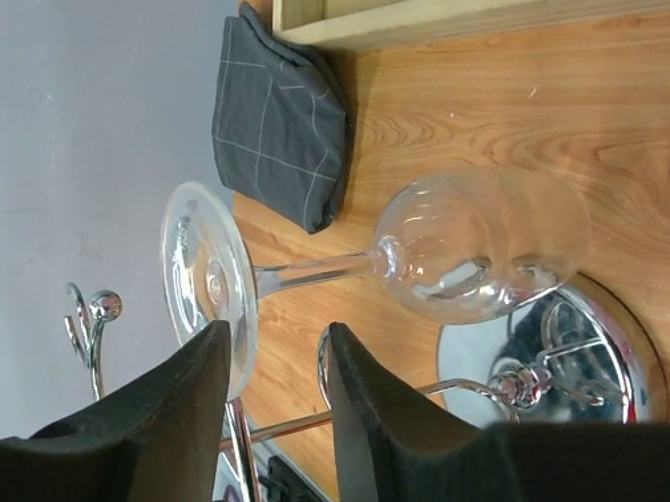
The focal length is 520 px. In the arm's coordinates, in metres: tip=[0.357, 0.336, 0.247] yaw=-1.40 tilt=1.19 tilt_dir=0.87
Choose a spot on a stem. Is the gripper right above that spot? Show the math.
Stem: at (273, 278)
Spot straight below the gripper: (278, 336)
Gap right in the picture ≈ -0.026 m
Gap up in the picture ≈ 0.014 m
Picture right, in the arm's axes = (cos(yaw), sin(yaw)) = (cos(-1.40), sin(-1.40)) = (0.170, -0.985)
Picture up, in the arm's axes = (-sin(yaw), cos(yaw)) = (0.985, 0.170)
Move = gap right × picture right + gap up × picture up = -0.026 × (0.170, -0.985) + 0.014 × (0.985, 0.170) = (0.009, 0.028) m
Target = tip + move = (0.357, 0.336) + (0.009, 0.028) = (0.366, 0.364) m
Length of the move = √(0.009² + 0.028²) = 0.029 m
Lined up (within 0.02 m)? 0.029 ≥ 0.02, so no
